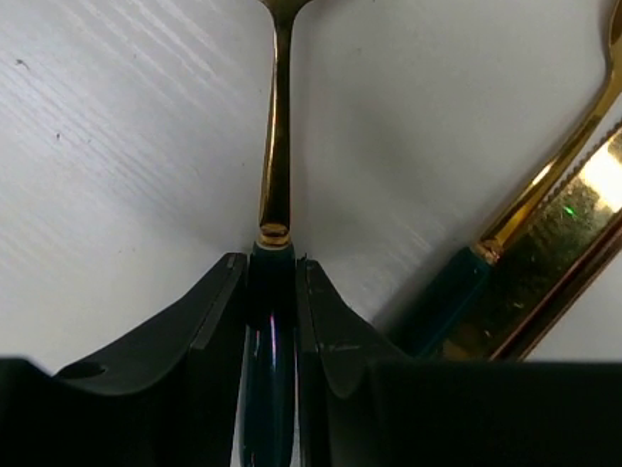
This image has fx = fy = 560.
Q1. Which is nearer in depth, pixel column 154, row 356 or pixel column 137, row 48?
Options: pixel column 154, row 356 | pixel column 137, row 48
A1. pixel column 154, row 356

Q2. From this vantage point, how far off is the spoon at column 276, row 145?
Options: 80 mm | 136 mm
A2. 136 mm

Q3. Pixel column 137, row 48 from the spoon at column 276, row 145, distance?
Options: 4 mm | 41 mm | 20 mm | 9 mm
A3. 41 mm

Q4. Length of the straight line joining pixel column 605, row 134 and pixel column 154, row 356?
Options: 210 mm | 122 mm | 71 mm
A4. 122 mm

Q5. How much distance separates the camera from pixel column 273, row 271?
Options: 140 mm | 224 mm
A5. 140 mm

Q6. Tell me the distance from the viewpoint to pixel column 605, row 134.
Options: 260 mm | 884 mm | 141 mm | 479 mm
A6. 141 mm

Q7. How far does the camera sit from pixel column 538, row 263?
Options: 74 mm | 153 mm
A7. 153 mm

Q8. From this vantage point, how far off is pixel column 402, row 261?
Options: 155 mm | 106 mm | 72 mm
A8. 155 mm

